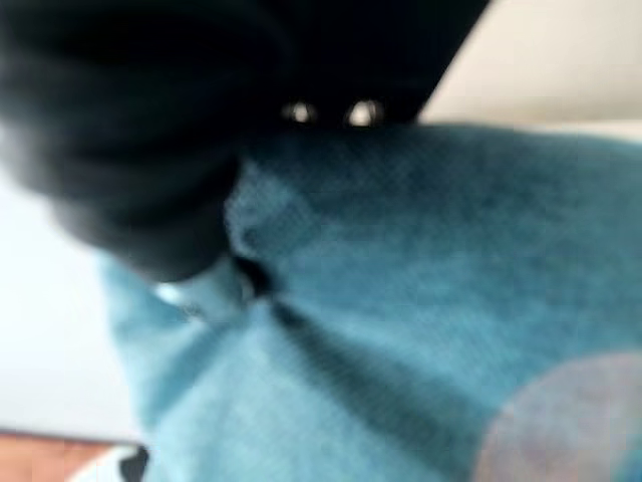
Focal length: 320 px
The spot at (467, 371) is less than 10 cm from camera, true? Yes
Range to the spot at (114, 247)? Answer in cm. 7.3
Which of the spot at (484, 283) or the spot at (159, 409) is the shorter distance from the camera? spot at (484, 283)
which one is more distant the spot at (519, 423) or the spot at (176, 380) spot at (176, 380)
